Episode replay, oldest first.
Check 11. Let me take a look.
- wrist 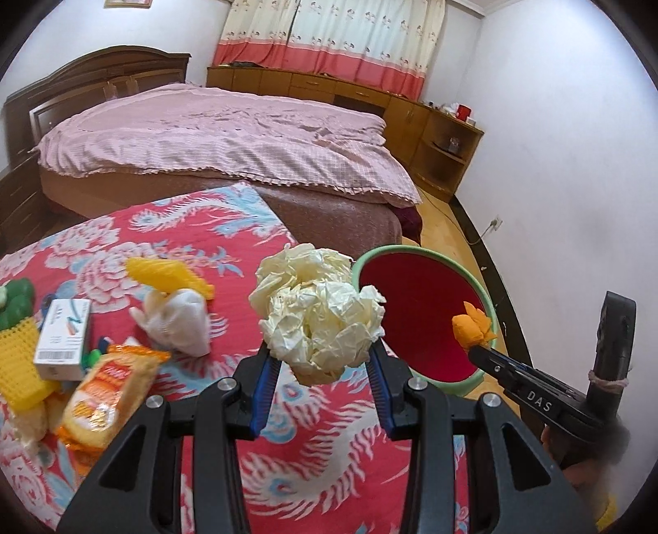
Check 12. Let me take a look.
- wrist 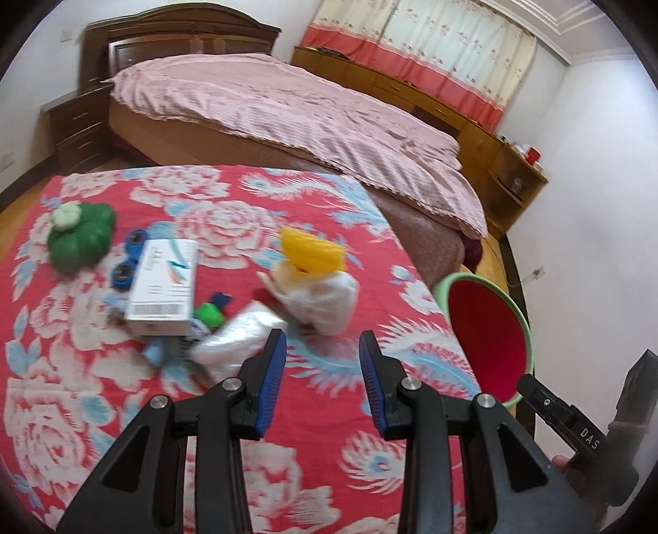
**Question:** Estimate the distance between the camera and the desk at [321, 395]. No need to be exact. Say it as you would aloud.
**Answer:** seven inches

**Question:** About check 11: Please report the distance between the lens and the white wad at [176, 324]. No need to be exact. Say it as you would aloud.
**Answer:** six inches

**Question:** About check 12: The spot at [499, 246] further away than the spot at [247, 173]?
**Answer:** yes

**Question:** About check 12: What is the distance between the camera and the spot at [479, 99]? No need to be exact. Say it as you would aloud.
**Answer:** eighty-one inches

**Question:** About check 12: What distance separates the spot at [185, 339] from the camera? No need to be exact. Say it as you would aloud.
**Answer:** seven inches

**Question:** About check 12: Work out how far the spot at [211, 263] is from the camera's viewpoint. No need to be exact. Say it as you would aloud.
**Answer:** nine inches

